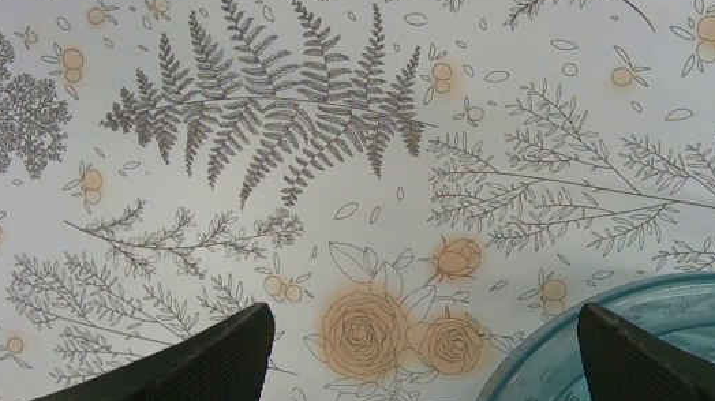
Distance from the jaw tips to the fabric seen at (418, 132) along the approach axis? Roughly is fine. 4 in
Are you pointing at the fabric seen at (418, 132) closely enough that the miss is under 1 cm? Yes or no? No
